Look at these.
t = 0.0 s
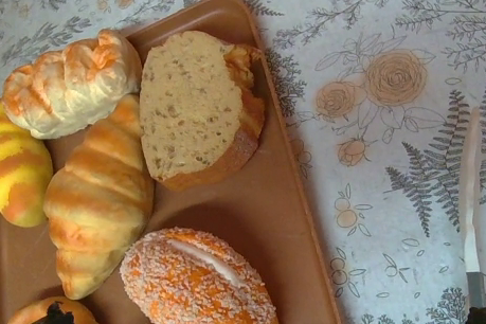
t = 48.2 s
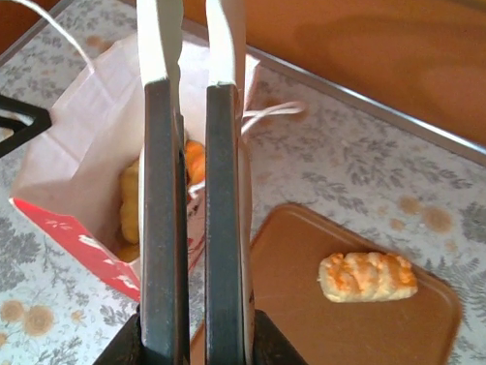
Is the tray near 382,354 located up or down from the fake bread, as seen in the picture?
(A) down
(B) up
A

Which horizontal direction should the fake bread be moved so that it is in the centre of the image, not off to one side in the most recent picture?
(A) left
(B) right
A

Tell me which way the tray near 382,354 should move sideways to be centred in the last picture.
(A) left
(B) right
A

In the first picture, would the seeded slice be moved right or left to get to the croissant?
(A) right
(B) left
B

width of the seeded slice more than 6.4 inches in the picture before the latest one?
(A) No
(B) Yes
A

